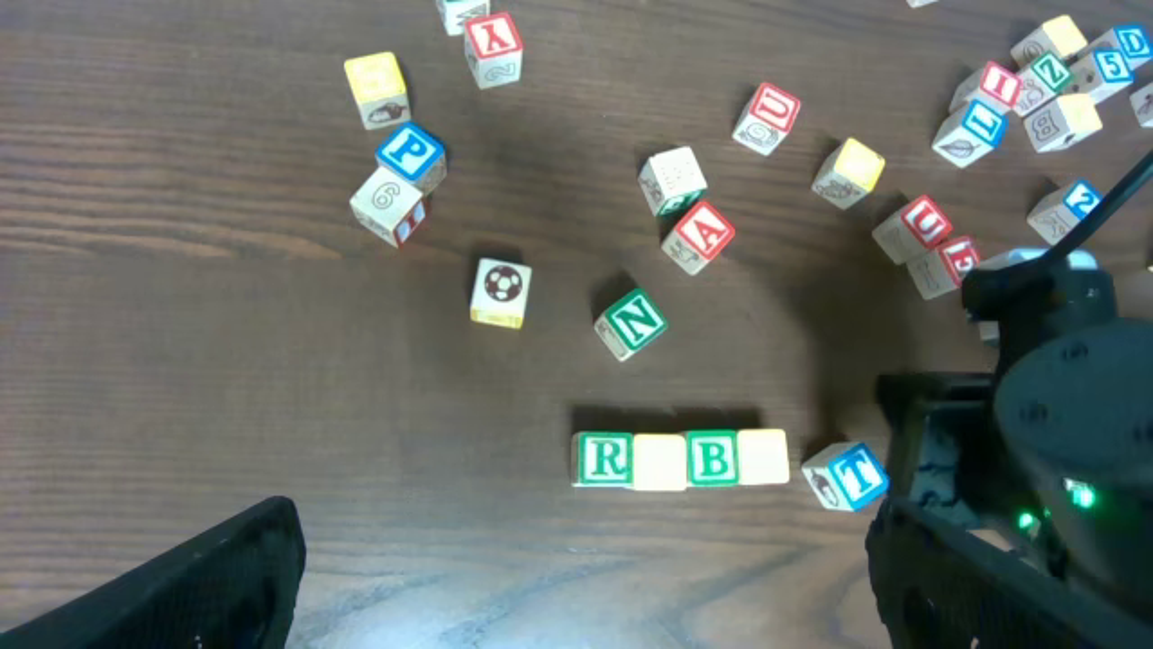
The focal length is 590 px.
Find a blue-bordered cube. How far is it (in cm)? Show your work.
Position in the image: (409, 154)
Opposite edges: (390, 138), (442, 177)
Apparent size = √((442 - 390)² + (177 - 138)²) = 65 px
Physical size ≈ 3.6 cm
Depth = focal length × physical size / apparent size = 590 × 3.6 / 65 = 32.7 cm
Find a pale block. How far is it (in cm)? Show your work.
Position in the image: (658, 449)
Opposite edges: (660, 435), (660, 491)
Apparent size = 491 - 435 = 56 px
Physical size ≈ 3.0 cm
Depth = focal length × physical size / apparent size = 590 × 3.0 / 56 = 31.6 cm
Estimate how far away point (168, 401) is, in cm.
31.5
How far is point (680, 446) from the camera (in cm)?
32.4
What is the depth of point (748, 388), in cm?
37.1
